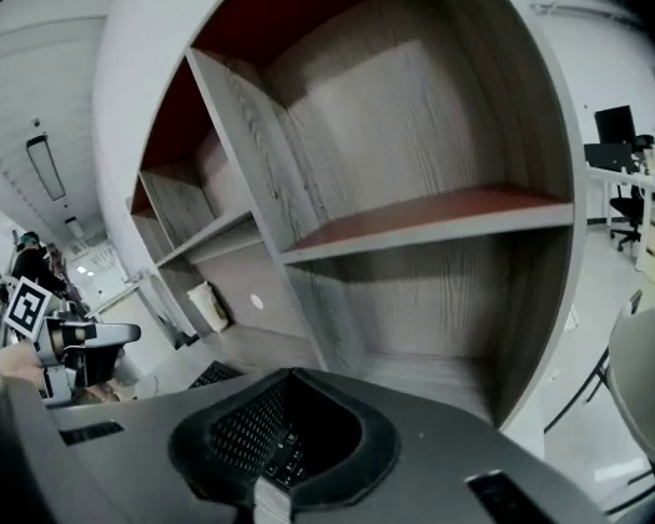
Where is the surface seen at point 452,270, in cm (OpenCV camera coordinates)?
(17.7, 1.0, 24.9)

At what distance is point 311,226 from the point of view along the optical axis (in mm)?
250

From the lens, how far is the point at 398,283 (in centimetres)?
29.6

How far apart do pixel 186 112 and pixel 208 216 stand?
0.837ft

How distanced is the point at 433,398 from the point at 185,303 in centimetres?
77.5

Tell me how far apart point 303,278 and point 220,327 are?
0.58m

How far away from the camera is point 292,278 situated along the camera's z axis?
8.35 inches

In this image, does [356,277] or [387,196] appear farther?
[356,277]

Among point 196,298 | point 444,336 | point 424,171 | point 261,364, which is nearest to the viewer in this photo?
point 424,171

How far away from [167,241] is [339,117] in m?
0.69

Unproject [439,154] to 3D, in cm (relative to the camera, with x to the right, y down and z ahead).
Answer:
(13.3, -12.5, 19.3)

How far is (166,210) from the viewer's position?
325 millimetres

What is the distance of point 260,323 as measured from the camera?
0.56m

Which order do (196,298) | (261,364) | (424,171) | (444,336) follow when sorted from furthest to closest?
(196,298) → (261,364) → (444,336) → (424,171)

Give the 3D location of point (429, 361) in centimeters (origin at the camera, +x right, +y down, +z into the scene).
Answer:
(19.5, 18.0, 31.0)

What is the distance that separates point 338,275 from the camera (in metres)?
0.31

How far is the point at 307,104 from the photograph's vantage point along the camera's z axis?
0.22 meters

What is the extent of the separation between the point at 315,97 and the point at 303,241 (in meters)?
0.20

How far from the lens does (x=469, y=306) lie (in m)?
0.26

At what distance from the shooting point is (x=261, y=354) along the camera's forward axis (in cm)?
45.1

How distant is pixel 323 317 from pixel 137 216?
71.5cm

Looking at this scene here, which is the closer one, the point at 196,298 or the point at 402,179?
the point at 402,179

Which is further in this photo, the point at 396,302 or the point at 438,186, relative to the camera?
the point at 396,302
